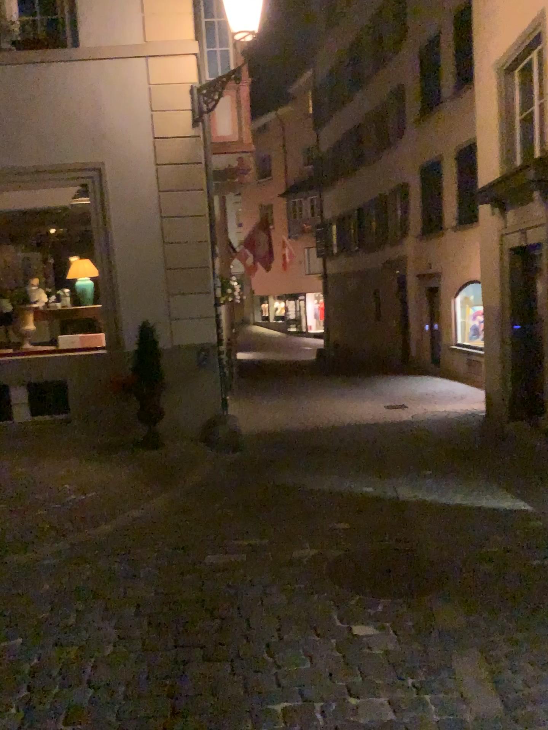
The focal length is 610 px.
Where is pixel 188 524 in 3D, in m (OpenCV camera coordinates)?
(-0.64, 1.28, 4.62)

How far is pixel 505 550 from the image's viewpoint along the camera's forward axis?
12.6 ft

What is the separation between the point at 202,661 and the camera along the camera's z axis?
8.85 feet

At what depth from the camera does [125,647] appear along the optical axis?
284 centimetres

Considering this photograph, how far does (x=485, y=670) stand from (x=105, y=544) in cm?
265

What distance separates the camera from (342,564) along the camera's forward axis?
378 centimetres

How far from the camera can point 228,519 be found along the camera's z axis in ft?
15.5

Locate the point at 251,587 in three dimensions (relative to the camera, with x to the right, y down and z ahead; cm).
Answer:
(-12, 132, 348)

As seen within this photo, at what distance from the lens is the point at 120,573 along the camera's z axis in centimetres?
370

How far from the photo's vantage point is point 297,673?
8.48 feet

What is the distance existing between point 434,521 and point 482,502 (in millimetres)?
481

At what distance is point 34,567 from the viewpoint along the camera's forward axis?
383 cm

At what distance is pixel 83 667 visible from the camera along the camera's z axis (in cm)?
268

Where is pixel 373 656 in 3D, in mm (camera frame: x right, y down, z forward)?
(453, 1341, 2723)
